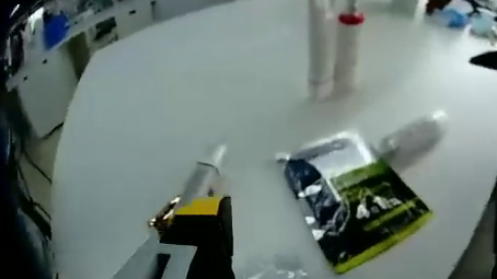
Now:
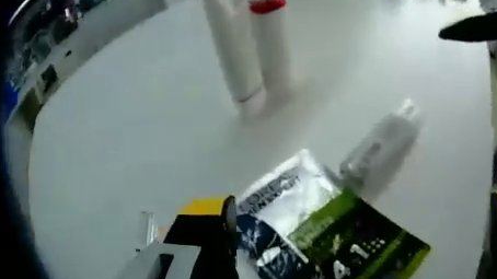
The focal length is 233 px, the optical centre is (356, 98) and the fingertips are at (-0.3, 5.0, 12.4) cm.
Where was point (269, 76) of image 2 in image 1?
[339, 71]
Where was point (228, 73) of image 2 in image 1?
[312, 61]
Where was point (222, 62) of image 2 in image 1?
[310, 52]
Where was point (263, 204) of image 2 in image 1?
[316, 155]
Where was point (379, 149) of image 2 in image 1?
[411, 137]
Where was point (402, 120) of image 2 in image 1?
[433, 122]
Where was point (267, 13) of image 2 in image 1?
[350, 25]
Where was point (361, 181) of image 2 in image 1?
[393, 155]
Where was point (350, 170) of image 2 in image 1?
[389, 144]
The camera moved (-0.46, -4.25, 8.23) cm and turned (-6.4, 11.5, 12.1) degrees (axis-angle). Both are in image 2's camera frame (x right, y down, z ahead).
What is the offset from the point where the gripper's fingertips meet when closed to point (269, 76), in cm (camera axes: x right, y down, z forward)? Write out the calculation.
In image 1: (339, 71)
Lens distortion: too large to triangulate
Depth by eye ≈ 27.9 cm
Right of the camera ≈ -11.0 cm
Down from the camera ≈ -2.9 cm
From the fingertips = (right, down, depth) - fingertips = (-11.0, -2.9, 27.9) - (-0.3, 5.0, 12.4) = (-10.7, -7.9, 15.5) cm
If I closed now, would that point be between the fingertips? no
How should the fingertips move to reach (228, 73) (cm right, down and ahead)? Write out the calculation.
In image 1: (312, 61)
Lens distortion: large, but it has little effect on this depth
Corrected for the turn = (312, 61) rotated by (6.4, -11.5, -12.1) degrees = (249, 47)
Disparity in y = 47 - 73 = -26 px
Pixels from centre = 47 - 98 = -51 px
Depth = (focal length * move down - pixels from centre * move ahead) / disparity = (233 * (-4.25) - (-51) * 8.23) / (-26) = (-990.25 - (-419.73)) / (-26) = -570.52 / (-26) = 21.9 cm
Right of the camera ≈ -13.6 cm
Down from the camera ≈ -2.6 cm
From the fingertips = (right, down, depth) - fingertips = (-13.6, -2.6, 21.9) - (-0.3, 5.0, 12.4) = (-13.3, -7.6, 9.5) cm
If I closed now, would that point be between the fingertips? no
